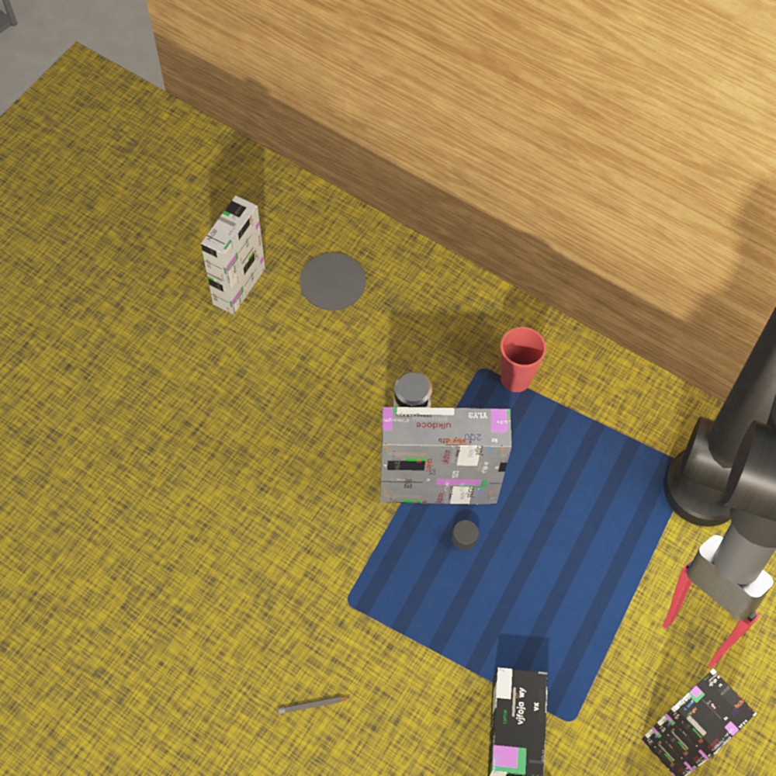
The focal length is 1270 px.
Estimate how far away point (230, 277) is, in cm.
189.4
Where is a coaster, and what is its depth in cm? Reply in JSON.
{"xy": [332, 282], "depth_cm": 200.4}
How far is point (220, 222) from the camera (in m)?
1.846
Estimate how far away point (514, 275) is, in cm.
237.7
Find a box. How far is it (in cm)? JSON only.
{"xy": [698, 725], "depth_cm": 151.1}
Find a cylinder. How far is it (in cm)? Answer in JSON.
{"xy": [465, 535], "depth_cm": 179.6}
